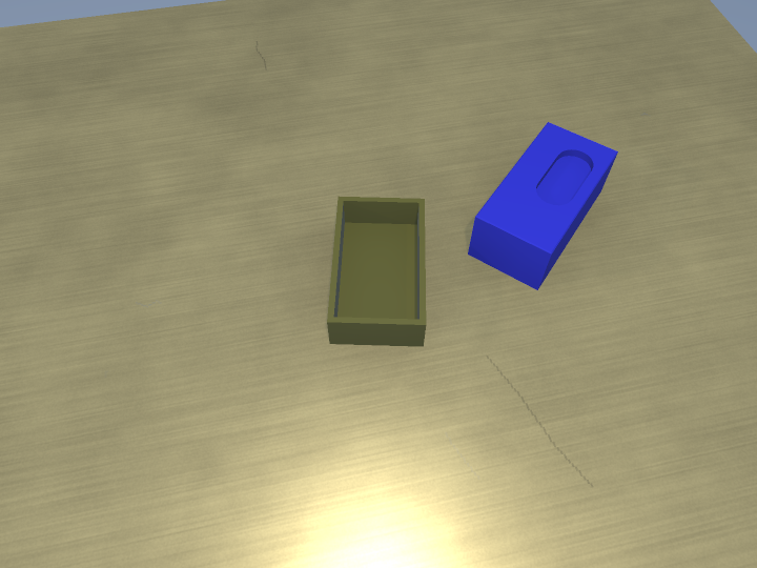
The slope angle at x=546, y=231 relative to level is 0 deg.
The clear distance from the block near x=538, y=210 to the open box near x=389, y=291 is 2.1 cm.
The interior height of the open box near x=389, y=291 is 1.5 cm.
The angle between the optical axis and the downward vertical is 34 deg.
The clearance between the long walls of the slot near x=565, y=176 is 1.6 cm.
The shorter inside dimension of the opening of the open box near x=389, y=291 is 3.4 cm.
